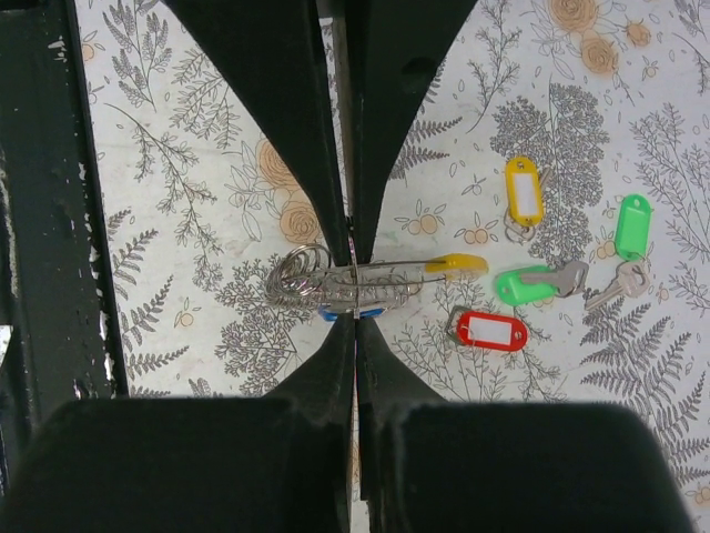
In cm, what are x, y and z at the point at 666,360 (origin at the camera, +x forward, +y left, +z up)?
(29.9, -21.4, -6.2)

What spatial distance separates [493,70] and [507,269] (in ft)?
0.45

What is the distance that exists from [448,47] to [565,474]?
0.08m

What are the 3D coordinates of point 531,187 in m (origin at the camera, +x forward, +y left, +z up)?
(0.290, -0.116, 0.057)

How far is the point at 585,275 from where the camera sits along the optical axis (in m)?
0.29

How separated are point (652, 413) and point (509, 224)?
0.537 feet

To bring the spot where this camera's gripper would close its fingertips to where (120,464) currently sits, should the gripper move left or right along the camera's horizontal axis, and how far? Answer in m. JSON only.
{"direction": "left", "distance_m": 0.017}

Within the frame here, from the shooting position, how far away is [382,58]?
0.265 ft

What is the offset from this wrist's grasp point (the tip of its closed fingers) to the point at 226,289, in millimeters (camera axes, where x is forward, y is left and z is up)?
(112, 79, 8)

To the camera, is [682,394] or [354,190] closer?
[354,190]

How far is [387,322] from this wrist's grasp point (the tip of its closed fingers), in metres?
0.13

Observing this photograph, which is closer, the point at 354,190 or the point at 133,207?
the point at 354,190

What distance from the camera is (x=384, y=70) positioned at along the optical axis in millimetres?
84

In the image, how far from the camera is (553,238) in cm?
29.4

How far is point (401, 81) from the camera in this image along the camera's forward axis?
0.288 feet

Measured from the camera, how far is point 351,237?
142mm

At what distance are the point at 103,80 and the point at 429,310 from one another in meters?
0.24

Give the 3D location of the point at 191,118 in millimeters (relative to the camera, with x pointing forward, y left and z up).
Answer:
(266, 103, 94)

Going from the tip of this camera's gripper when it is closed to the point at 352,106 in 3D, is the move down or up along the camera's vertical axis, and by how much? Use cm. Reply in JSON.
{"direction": "up", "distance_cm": 5.5}

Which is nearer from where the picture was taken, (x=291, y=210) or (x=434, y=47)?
(x=434, y=47)

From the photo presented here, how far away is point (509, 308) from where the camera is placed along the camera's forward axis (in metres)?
0.29

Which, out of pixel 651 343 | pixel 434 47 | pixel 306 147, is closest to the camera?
pixel 434 47

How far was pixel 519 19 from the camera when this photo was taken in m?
0.30

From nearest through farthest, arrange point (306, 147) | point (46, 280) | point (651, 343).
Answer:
point (306, 147), point (46, 280), point (651, 343)

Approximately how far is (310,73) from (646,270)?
1.010 ft

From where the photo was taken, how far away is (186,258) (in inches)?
10.19

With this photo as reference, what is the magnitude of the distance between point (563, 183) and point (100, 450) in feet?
1.05
